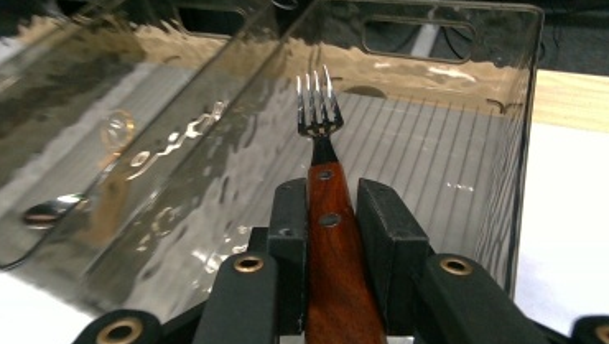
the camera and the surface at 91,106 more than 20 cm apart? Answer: yep
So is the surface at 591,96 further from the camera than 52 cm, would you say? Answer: nope
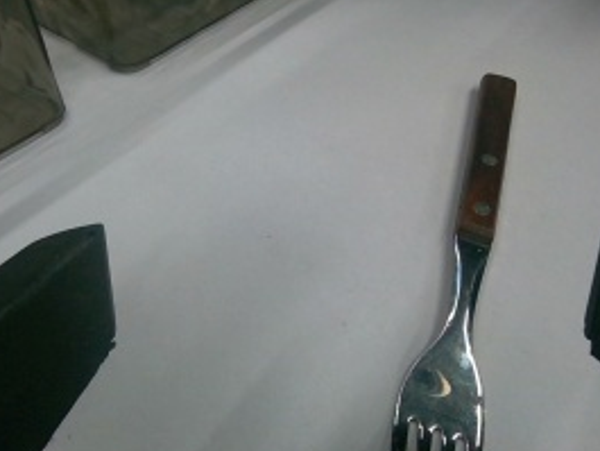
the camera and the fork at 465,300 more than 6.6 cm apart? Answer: yep
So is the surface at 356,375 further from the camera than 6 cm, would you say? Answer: yep
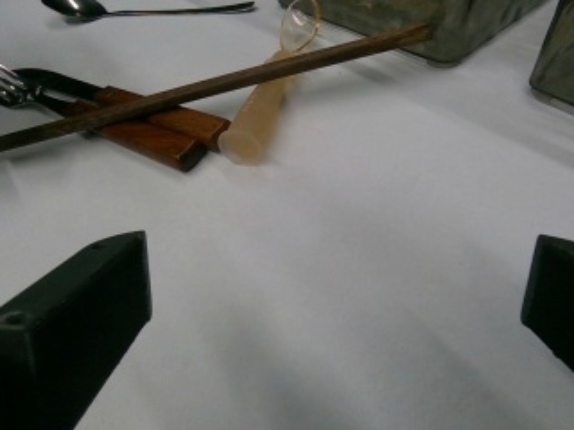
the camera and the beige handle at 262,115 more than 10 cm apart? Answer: yep
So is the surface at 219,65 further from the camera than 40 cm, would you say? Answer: nope
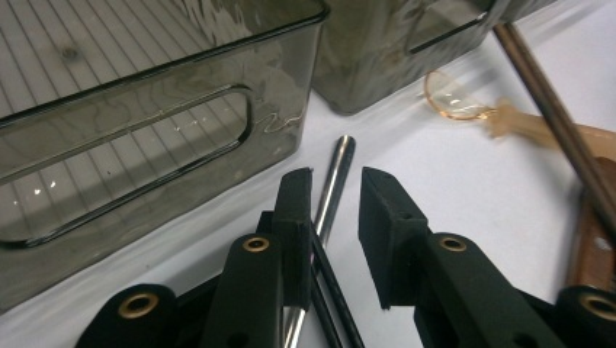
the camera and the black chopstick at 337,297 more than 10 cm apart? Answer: yep
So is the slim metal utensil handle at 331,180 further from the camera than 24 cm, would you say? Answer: nope
